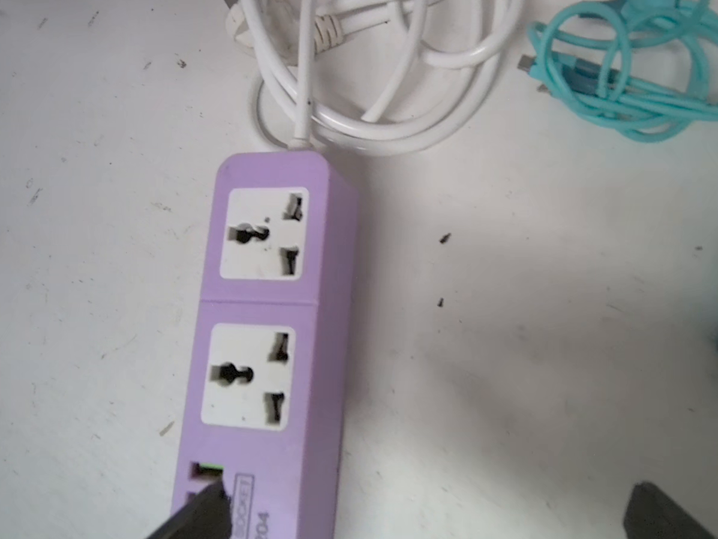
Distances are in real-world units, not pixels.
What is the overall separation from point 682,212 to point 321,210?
15.1 cm

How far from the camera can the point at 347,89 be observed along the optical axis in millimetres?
221

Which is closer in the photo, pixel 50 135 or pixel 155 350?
pixel 155 350

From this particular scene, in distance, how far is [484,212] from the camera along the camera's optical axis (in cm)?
18.0

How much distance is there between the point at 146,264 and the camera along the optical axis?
231 mm

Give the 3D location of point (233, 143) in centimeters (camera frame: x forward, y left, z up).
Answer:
(23.6, 6.5, 6.4)

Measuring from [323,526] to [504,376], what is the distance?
0.088 m

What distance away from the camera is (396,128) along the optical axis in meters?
0.198

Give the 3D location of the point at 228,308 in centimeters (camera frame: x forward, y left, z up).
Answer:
(16.4, 4.7, -1.4)

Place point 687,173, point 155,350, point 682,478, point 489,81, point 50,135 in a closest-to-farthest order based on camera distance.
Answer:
point 682,478, point 687,173, point 489,81, point 155,350, point 50,135

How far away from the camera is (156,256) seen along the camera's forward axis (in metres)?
0.230

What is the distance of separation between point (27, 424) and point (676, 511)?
272 mm

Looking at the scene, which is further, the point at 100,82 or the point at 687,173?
the point at 100,82

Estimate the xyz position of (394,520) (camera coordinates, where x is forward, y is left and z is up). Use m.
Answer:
(0.160, -0.015, -0.093)

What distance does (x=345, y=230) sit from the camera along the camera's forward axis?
175 millimetres

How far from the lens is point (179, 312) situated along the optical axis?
0.712 ft

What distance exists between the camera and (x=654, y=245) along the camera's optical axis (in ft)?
0.500

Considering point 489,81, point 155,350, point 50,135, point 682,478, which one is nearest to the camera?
point 682,478

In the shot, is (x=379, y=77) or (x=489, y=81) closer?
(x=489, y=81)

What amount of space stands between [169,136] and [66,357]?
0.391 ft

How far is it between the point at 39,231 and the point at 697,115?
1.097 feet

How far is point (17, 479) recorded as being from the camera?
220 millimetres

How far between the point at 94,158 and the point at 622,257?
0.286 m
